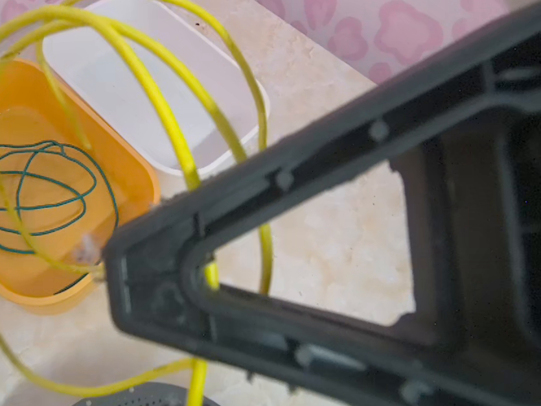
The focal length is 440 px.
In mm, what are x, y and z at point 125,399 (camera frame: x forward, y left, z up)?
(295, 102, -127)

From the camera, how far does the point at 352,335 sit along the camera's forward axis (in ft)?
0.244

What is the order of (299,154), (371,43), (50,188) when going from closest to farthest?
(299,154), (50,188), (371,43)

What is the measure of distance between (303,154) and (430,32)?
0.629 m

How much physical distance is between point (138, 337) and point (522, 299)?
0.192 ft

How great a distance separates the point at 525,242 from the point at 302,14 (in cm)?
69.5

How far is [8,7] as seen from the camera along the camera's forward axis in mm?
495

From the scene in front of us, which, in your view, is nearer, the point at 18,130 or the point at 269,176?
the point at 269,176

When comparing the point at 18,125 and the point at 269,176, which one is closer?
the point at 269,176

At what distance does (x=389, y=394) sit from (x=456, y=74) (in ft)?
0.149

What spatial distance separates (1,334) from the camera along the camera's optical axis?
0.343 meters

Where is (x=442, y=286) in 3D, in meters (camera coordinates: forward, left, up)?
(0.088, -0.030, -0.014)

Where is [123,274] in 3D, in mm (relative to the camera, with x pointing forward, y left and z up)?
(71, 25, -11)

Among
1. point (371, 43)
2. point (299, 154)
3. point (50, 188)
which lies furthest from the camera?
point (371, 43)

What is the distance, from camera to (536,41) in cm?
7.2

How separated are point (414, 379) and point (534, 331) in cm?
1.8

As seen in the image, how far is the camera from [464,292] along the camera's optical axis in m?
0.084

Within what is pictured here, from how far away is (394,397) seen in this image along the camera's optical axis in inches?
2.82

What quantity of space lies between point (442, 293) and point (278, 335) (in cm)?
3.3

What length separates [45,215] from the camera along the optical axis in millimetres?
399

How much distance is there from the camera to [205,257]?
0.236ft

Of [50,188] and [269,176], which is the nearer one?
[269,176]

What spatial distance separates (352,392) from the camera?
72 millimetres
